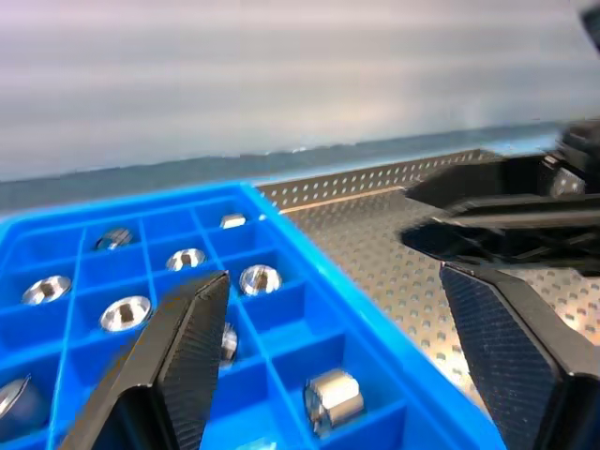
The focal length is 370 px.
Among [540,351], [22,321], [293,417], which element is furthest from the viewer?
[22,321]

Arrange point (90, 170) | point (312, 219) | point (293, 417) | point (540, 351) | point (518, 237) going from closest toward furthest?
point (540, 351)
point (518, 237)
point (293, 417)
point (312, 219)
point (90, 170)

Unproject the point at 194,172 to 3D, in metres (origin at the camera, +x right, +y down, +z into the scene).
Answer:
(-0.175, -0.088, 0.598)

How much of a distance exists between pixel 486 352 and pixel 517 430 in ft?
0.05

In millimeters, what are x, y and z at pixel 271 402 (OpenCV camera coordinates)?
(-18, 98, 205)

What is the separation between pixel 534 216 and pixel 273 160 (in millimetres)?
567

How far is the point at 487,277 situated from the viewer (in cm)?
8.4

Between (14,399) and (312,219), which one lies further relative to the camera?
(312,219)

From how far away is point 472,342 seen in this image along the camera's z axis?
0.290 feet

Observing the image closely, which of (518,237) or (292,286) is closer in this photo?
(518,237)

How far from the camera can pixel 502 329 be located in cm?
7.5

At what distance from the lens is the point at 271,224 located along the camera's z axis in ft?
1.02

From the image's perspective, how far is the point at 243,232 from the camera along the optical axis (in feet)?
1.11

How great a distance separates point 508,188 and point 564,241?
0.08 m

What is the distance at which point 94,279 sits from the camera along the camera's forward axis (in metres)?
0.29

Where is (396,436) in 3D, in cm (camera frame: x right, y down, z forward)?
(4.6, 10.4, 18.2)

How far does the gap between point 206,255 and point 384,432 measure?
196 millimetres

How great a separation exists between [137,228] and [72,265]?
6.8 cm

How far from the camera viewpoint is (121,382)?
2.41 inches

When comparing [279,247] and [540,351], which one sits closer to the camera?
[540,351]

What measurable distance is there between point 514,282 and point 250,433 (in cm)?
16.9

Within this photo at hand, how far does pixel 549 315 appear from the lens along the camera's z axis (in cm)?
7.0

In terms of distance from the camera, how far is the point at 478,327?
8.5 cm
